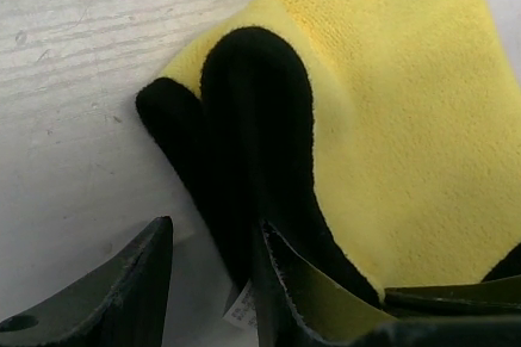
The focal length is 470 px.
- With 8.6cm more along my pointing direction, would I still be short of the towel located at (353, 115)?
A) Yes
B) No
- B
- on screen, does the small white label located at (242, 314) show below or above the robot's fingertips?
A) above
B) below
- B
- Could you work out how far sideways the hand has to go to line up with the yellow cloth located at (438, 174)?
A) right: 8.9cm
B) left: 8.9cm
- A
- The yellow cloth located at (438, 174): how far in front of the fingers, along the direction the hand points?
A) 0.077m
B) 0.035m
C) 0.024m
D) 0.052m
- B
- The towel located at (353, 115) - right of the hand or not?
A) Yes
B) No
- A
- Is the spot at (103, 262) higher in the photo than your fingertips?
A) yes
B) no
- B
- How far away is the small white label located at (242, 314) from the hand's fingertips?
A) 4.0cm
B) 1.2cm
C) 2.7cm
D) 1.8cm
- A
